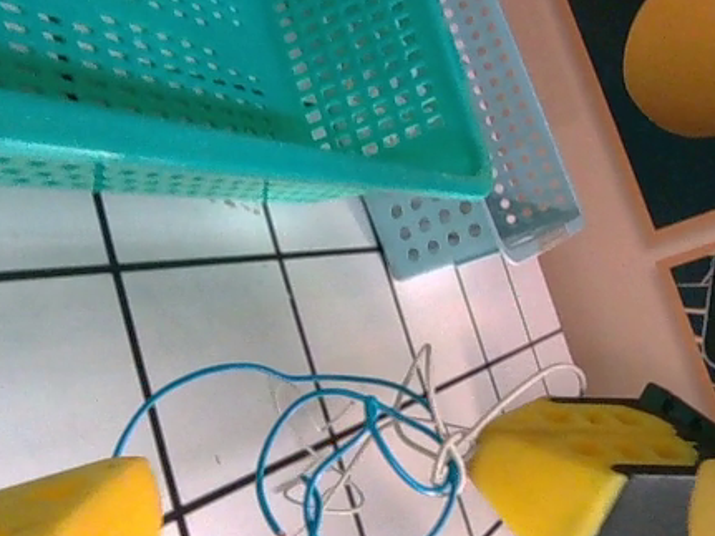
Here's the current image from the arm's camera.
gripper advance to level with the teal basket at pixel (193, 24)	11.8 in
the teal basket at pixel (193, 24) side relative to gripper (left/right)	left
